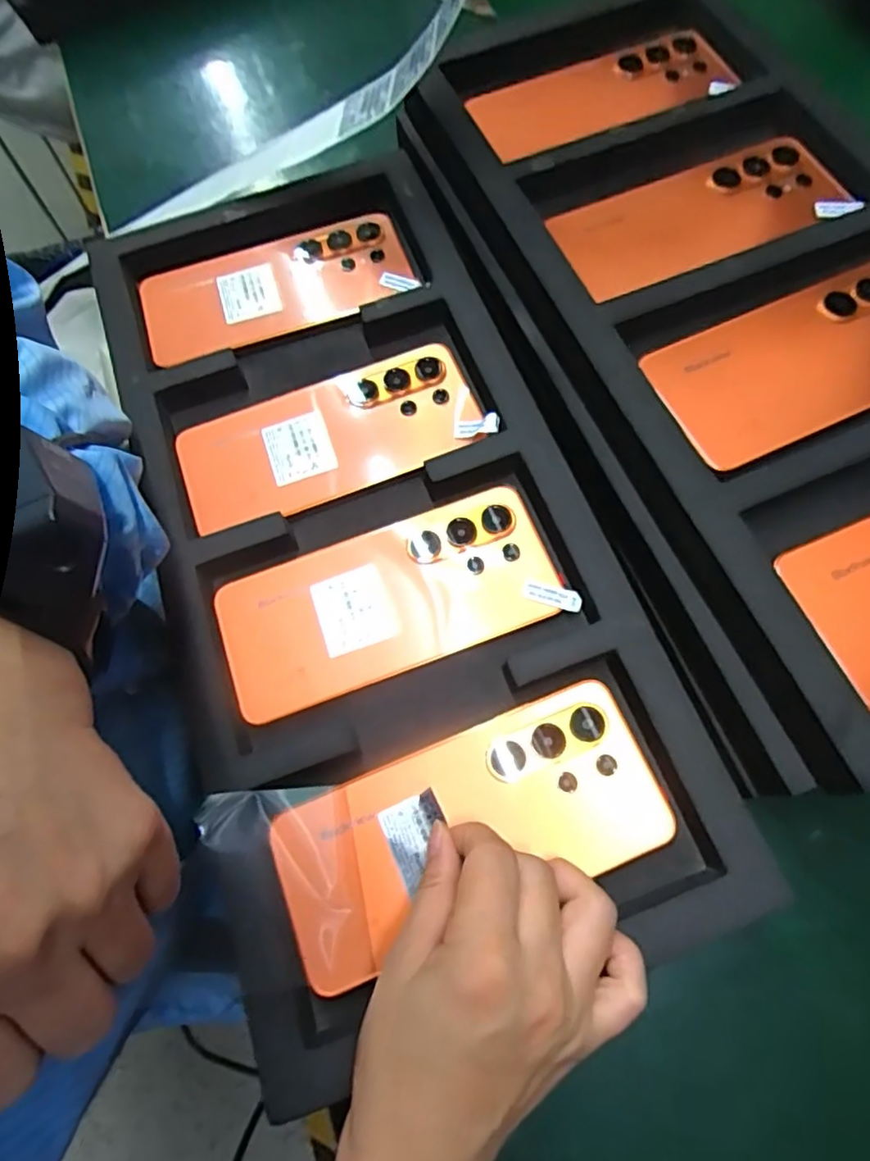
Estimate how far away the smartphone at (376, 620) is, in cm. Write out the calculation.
Edge pixels: (228, 661), (544, 545)
Physical span across the line of sight ≈ 17.3 cm
Apparent span = √((544 − 228)² + (661 − 545)²) = 337 px
Focal length ≈ 610 px
Depth = focal length × physical span / apparent span = 610 × 17.3 / 337 = 31.3 cm
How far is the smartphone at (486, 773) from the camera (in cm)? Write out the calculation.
Edge pixels: (289, 916), (644, 753)
Physical span across the line of sight ≈ 17.5 cm
Apparent span = √((644 − 289)² + (916 − 753)²) = 391 px
Depth = focal length × physical span / apparent span = 610 × 17.5 / 391 = 27.3 cm
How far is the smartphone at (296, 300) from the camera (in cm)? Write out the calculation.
Edge pixels: (145, 326), (405, 252)
Physical span across the line of sight ≈ 17.0 cm
Apparent span = √((405 − 145)² + (326 − 252)²) = 270 px
Depth = focal length × physical span / apparent span = 610 × 17.0 / 270 = 38.4 cm
